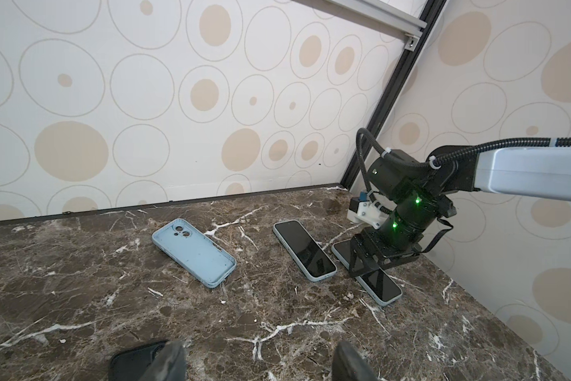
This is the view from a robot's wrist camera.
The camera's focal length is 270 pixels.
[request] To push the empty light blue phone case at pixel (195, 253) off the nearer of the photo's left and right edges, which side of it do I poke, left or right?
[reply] Right.
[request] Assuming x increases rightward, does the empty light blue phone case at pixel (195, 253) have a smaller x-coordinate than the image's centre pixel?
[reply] Yes.
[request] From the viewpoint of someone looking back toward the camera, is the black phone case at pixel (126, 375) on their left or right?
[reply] Right.
